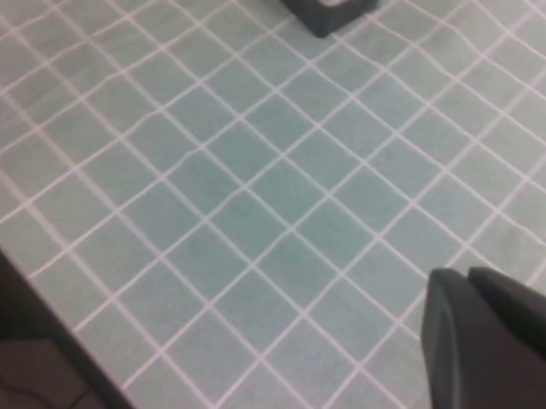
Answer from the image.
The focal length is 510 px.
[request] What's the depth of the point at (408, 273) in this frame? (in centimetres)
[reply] 35.0 centimetres.
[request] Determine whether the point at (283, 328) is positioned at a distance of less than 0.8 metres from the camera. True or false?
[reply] True.
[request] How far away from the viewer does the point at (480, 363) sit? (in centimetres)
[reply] 4.8 centimetres.
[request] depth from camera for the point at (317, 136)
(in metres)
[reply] 0.397 metres.
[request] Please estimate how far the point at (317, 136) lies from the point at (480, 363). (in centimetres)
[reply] 35.6 centimetres.
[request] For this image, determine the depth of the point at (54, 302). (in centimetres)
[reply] 32.9 centimetres.
